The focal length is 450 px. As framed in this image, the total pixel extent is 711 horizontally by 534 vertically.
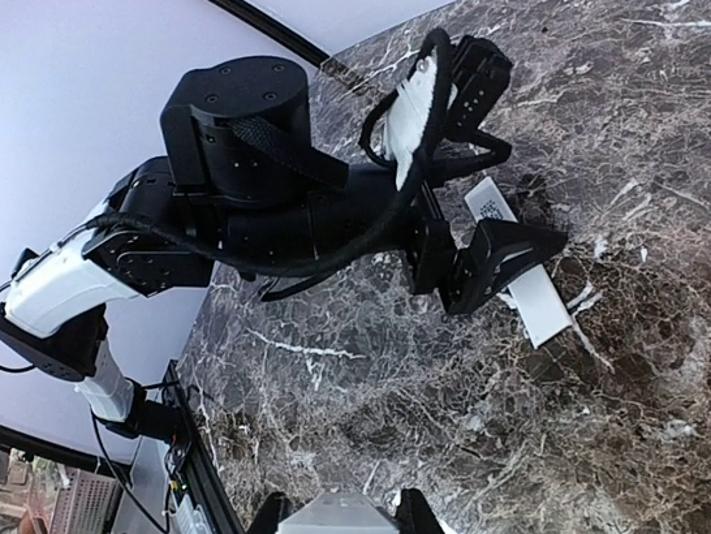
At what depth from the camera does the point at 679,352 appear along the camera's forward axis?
0.612 feet

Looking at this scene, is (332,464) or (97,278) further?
(332,464)

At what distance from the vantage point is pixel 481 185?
0.349m

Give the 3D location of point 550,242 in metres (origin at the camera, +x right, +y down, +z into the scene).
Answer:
(0.118, -0.015, 0.255)

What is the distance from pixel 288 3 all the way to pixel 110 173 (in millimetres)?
473

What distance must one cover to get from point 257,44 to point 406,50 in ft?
1.419

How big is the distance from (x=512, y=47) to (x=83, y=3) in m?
0.792

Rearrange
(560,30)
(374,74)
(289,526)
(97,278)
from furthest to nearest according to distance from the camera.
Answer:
(374,74), (560,30), (97,278), (289,526)

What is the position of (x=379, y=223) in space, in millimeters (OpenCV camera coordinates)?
(13, -23, 237)

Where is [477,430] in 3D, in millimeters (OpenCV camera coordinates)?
(79, 105, 267)

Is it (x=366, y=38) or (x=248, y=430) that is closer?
(x=248, y=430)

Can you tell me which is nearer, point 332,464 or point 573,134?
point 573,134

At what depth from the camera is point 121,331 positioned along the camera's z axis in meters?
0.805

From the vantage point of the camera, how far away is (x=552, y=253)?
260 mm

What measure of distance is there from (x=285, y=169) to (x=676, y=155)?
0.770 feet

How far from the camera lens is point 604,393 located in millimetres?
212

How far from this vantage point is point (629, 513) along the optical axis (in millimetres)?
170

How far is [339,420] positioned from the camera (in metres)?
0.380

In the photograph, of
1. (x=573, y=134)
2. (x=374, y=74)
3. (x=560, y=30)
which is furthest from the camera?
(x=374, y=74)

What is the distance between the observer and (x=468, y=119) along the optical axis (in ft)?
0.704

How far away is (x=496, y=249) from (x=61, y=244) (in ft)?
0.990

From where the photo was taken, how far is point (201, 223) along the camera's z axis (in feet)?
0.783

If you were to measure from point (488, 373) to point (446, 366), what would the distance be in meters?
0.039
